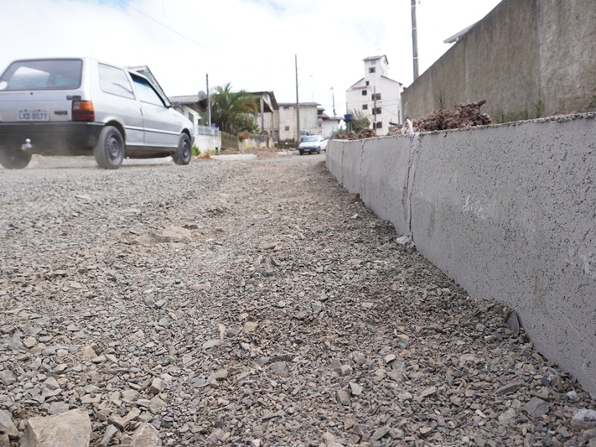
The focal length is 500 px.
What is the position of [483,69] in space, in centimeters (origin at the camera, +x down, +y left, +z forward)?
(-233, -280, 750)

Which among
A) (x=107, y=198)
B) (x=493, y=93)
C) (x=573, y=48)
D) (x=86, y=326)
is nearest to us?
(x=86, y=326)

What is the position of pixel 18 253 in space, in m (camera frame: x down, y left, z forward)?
(0.21, 1.91, 3.49)

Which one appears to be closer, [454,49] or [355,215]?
[355,215]

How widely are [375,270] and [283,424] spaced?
1413 mm

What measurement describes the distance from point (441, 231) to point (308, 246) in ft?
3.79

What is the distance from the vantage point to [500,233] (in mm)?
2124

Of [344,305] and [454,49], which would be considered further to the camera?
[454,49]

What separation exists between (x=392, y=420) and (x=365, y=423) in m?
0.09

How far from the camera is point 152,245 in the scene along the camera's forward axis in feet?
12.8

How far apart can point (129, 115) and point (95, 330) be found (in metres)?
7.21

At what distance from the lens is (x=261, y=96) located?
168ft

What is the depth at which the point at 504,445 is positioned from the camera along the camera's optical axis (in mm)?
1487

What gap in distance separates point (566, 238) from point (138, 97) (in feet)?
30.0

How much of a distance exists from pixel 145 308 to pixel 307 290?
885 millimetres

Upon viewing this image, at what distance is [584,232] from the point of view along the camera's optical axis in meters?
1.54

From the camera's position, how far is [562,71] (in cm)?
472

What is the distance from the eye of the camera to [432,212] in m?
2.99

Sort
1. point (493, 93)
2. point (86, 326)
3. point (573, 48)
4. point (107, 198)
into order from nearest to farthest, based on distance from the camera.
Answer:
point (86, 326)
point (573, 48)
point (107, 198)
point (493, 93)

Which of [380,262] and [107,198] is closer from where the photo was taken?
[380,262]

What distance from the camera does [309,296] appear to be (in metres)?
2.74

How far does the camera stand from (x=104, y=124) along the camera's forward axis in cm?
824

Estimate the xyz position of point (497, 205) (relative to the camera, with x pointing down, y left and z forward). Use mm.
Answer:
(-77, -870, 2161)
